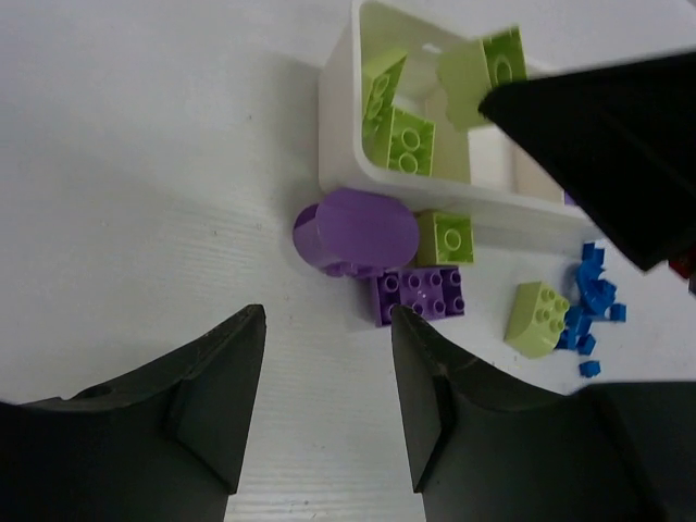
Looking from the camera, how much further away is the lime sloped brick at (x=539, y=320) than point (x=353, y=264)? Measure in mm. A rough figure will do. Tell me briefly. It may not be in the frame, in which case answer n/a. -> 75 millimeters farther.
Point (x=471, y=111) nearer to the lens than point (x=276, y=25)? -> yes
Camera distance of point (x=114, y=259)? Measure in mm. A rough figure will do. Tell me briefly. -> 193 millimeters from the camera.
Between point (x=433, y=169) and the purple brick at (x=423, y=295), how far is it? Measure in mm. A rough figure will do. Tell me briefly. It may not be in the frame, in which case answer n/a. -> Close to 84 millimeters.
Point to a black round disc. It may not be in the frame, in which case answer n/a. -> n/a
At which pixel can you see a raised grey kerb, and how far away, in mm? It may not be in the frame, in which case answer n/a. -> n/a
